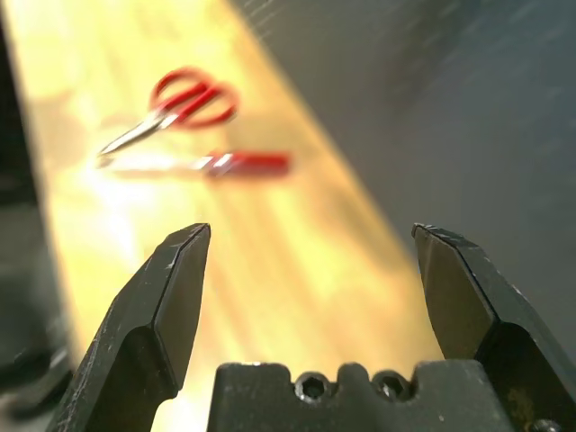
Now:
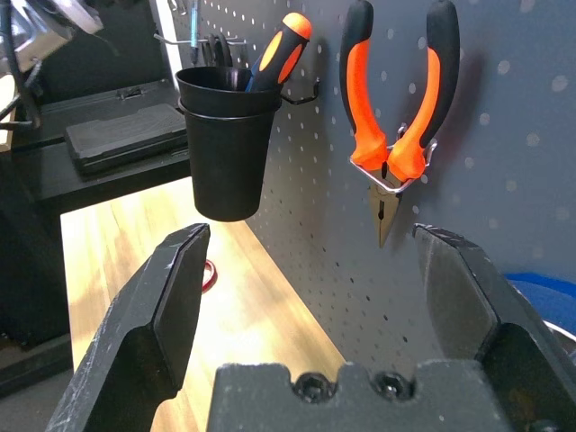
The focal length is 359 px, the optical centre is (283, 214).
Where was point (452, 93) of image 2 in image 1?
out of view
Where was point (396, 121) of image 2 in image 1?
out of view
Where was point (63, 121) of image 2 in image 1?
out of view
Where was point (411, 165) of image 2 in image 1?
out of view
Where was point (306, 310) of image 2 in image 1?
[345, 171]
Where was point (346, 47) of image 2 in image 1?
out of view
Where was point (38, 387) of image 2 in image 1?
out of view
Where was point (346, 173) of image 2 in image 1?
out of view
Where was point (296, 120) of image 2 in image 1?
out of view
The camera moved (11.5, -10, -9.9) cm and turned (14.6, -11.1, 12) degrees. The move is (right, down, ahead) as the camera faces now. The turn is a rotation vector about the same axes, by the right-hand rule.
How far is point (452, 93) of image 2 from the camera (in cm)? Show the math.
Match in image 1: out of view, so can't triangulate
Estimated depth ~ 16.7 cm
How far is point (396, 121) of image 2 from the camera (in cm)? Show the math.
Match in image 1: out of view, so can't triangulate
Estimated depth ~ 22.8 cm
